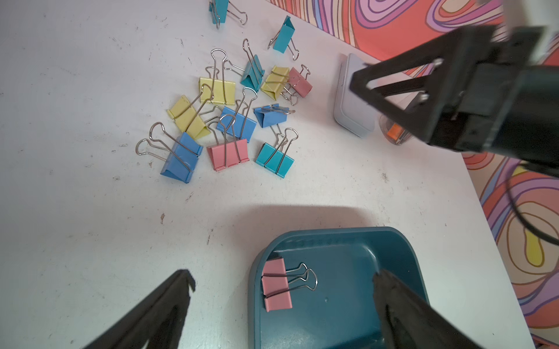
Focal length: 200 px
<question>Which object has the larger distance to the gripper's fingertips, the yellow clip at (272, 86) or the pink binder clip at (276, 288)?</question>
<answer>the yellow clip</answer>
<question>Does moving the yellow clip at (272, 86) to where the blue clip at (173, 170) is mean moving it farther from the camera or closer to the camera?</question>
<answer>closer</answer>
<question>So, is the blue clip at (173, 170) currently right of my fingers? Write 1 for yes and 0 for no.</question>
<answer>0</answer>
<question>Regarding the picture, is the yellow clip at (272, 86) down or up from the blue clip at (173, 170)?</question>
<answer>up</answer>
